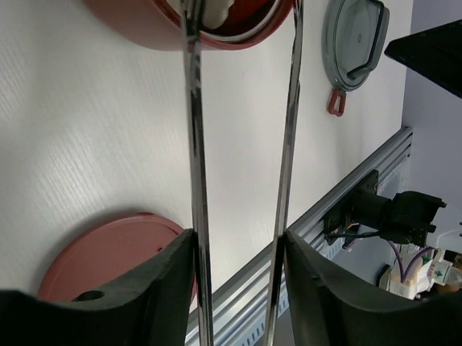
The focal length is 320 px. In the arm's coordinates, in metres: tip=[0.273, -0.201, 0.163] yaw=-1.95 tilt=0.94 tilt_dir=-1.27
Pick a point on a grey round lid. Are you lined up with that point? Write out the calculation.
Grey round lid: at (355, 23)
Spot straight below the gripper: (102, 174)
Error right in the image ~ 0.365 m
Error up in the image ~ 0.154 m
Image right, in the arm's axes = (cos(yaw), sin(yaw)) = (cos(-1.95), sin(-1.95)) = (-0.370, -0.929)
Image up, in the arm's axes = (-sin(yaw), cos(yaw)) = (0.929, -0.370)
Move = error right * image right + error up * image up = 0.365 * (-0.370, -0.929) + 0.154 * (0.929, -0.370) = (0.008, -0.396) m
Goal = tip + move = (0.273, -0.201) + (0.008, -0.396) = (0.281, -0.597) m
Distance to move = sqrt(0.008**2 + (-0.396)**2) = 0.396 m
Lined up (within 0.02 m)? 0.396 >= 0.02, so no
